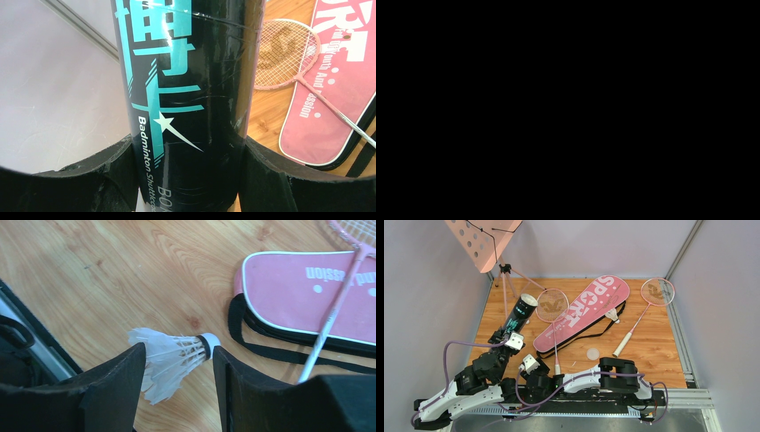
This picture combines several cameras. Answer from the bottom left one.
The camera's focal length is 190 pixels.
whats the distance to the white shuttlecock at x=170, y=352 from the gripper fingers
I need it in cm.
About 1.0 centimetres
